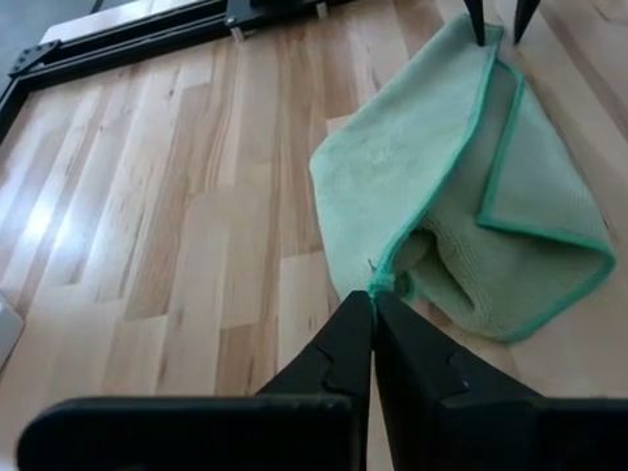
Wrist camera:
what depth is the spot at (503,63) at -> 0.367 m from the camera.
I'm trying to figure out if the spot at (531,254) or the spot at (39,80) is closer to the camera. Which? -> Going with the spot at (531,254).
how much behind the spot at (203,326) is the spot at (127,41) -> 0.272 m farther.
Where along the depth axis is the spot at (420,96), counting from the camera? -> It's 0.363 m away.
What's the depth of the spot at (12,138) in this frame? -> About 0.557 m from the camera.
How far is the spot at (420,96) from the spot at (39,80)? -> 0.538 m
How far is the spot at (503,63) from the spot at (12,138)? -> Roughly 0.583 m in a straight line.
